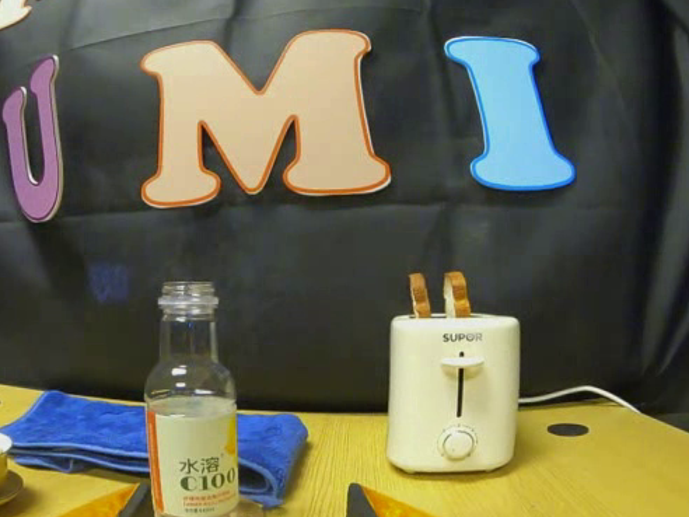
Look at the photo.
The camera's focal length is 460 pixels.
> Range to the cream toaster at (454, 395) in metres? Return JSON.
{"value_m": 0.371}
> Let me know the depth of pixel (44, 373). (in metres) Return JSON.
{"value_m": 0.643}
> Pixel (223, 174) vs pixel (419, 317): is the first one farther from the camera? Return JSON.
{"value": true}
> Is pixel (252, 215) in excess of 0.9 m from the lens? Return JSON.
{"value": false}
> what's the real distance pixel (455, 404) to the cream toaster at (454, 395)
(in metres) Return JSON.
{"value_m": 0.009}
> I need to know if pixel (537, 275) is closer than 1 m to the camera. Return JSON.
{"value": true}
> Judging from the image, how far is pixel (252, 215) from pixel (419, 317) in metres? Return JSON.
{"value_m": 0.297}
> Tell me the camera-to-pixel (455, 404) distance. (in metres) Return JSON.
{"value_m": 0.369}
